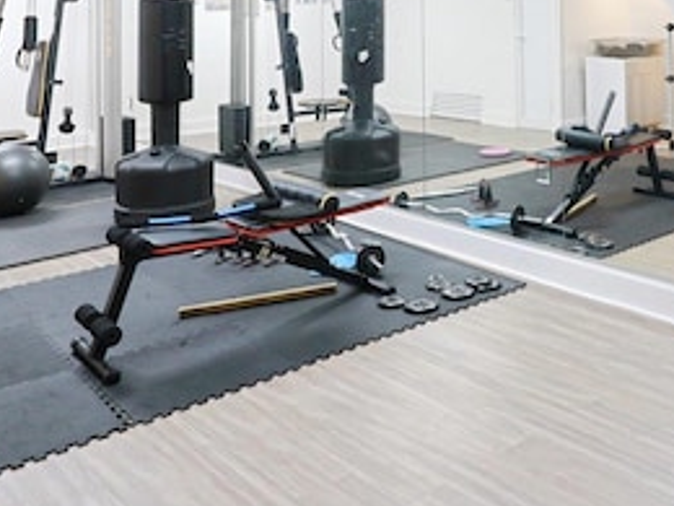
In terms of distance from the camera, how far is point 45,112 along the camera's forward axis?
7.09 m

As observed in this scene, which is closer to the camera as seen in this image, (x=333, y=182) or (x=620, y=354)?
(x=620, y=354)

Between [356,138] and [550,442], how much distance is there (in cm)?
354

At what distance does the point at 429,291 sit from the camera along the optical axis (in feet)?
14.0

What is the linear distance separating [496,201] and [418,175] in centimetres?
70

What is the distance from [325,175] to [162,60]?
170cm

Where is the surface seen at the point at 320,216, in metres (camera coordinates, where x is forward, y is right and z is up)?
(4.35, -0.07, 0.18)

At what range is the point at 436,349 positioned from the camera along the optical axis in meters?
3.56

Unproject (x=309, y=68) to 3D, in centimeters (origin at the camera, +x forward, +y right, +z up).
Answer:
(655, -18, 134)

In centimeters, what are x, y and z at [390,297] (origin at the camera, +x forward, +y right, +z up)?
(421, 26, -20)

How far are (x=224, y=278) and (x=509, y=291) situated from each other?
1483 millimetres

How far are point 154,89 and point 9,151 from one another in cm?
185

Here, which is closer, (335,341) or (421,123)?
(335,341)

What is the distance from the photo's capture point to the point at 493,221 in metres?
4.83

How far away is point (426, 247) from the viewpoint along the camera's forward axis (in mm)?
5088

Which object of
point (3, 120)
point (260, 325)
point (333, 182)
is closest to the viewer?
point (260, 325)

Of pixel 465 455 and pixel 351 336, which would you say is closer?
pixel 465 455

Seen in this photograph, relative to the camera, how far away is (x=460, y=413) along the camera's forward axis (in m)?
2.96

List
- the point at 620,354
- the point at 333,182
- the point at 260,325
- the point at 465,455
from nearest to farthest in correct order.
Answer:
the point at 465,455 → the point at 620,354 → the point at 260,325 → the point at 333,182

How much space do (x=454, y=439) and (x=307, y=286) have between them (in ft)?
5.84

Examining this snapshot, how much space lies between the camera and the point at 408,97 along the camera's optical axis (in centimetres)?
564

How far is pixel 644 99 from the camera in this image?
4118 mm

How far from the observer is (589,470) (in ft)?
8.26
